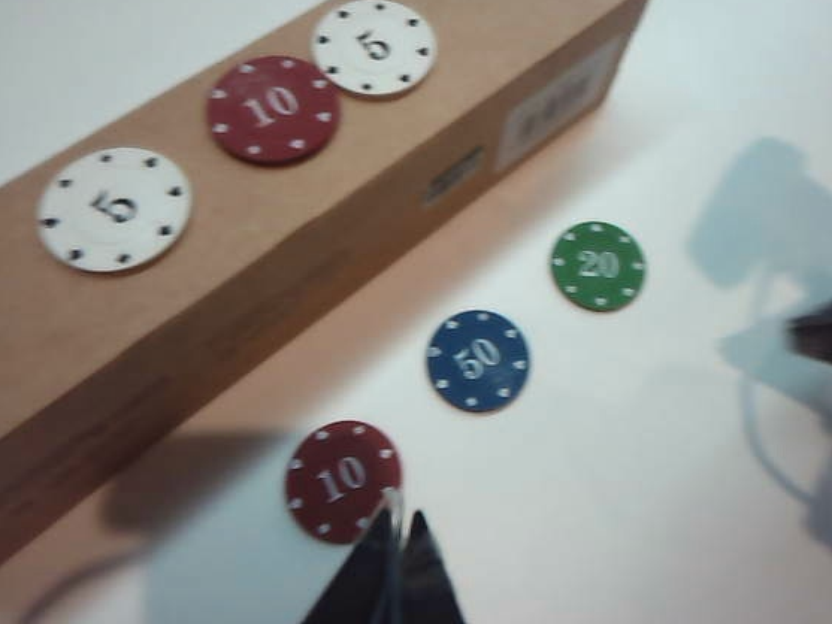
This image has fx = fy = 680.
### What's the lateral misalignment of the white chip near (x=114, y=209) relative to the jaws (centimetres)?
8.6 cm to the left.

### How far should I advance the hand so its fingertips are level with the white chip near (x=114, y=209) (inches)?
4.1 in.

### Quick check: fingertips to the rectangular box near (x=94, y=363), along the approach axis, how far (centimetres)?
7.1 cm.

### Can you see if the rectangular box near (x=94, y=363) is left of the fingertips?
Yes.

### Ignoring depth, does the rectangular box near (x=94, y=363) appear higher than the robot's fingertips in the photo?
Yes.

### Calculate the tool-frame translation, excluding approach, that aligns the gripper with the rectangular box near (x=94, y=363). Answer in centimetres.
8.3 cm to the left; 2.4 cm down.

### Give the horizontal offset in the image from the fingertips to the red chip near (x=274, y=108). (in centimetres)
4.9 cm to the left.

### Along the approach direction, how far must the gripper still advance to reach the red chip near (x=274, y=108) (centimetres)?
13.5 cm.

